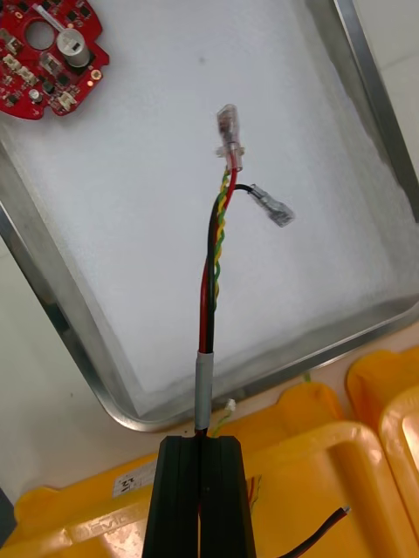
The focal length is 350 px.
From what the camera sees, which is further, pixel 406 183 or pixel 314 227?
pixel 314 227

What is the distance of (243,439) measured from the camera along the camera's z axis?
250 millimetres

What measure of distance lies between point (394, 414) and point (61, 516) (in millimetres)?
240

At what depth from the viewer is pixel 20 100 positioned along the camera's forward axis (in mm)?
217

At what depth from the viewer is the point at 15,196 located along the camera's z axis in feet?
0.77

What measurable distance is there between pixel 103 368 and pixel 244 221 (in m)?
0.15

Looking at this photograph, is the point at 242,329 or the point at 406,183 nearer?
the point at 406,183

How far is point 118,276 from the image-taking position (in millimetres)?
255

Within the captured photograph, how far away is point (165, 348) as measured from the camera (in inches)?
10.45

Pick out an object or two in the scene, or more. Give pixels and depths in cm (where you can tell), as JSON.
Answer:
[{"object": "tray", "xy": [54, 300], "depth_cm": 23.2}, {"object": "cable", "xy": [211, 287]}]

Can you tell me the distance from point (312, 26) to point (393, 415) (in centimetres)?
25.5

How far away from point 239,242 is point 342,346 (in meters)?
0.10

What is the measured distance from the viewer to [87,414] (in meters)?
0.28

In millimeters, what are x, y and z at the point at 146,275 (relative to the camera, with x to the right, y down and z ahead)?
(-41, -2, 255)

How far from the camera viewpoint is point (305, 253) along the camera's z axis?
25.2 centimetres

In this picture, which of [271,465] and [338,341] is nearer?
[271,465]

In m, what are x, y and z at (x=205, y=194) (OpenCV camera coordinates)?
(0.002, -0.059, 0.244)

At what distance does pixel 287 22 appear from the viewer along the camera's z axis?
0.22m
